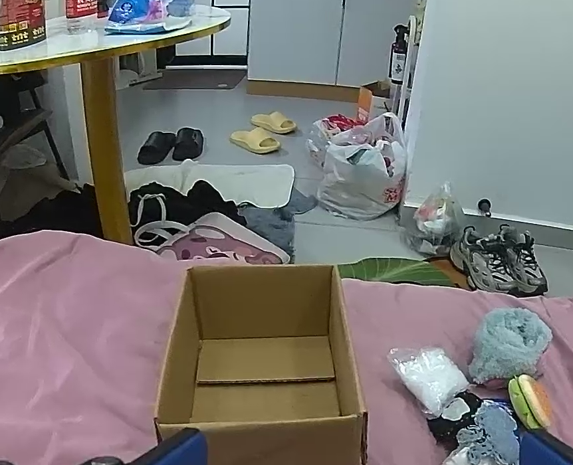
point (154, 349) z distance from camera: 51 centimeters
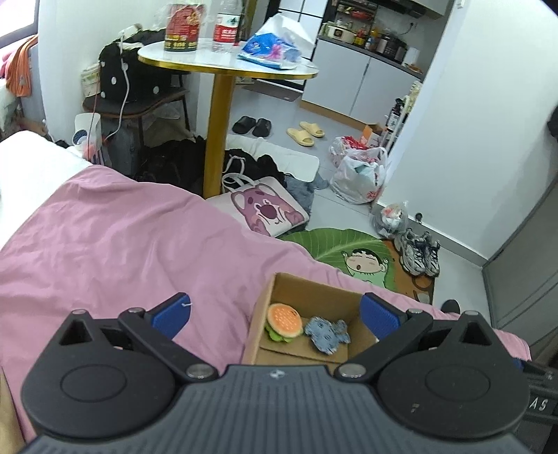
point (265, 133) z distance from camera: 171 centimeters
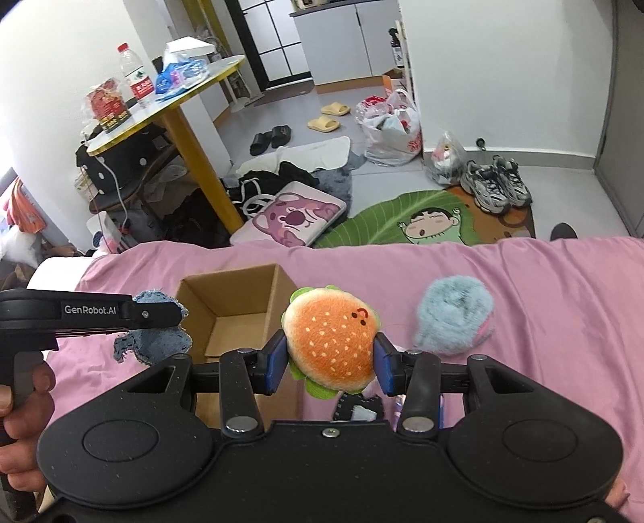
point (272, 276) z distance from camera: 35 centimeters
